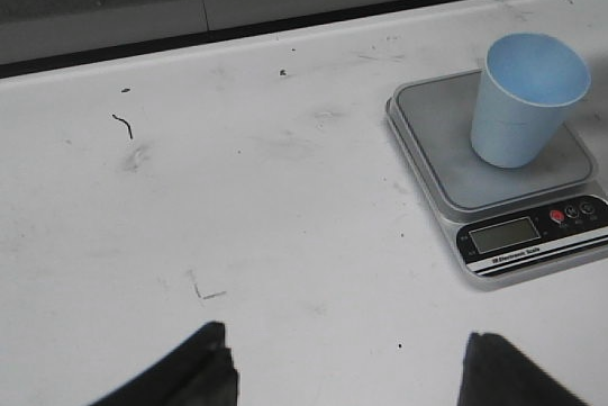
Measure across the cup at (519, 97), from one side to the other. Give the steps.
Actual span ≈ 7.1 cm
Edge pixels: (483, 70), (558, 128)
Apparent span = √((558 − 483)² + (128 − 70)²) = 95 px
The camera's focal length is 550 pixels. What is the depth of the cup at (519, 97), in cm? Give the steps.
Depth = focal length × actual span ÷ apparent span = 550 × 7.1 ÷ 95 = 41.1 cm
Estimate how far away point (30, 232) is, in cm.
42.9
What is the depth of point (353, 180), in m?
0.481
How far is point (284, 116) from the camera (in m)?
0.515
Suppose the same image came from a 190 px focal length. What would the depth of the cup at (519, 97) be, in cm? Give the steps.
Depth = focal length × actual span ÷ apparent span = 190 × 7.1 ÷ 95 = 14.2 cm
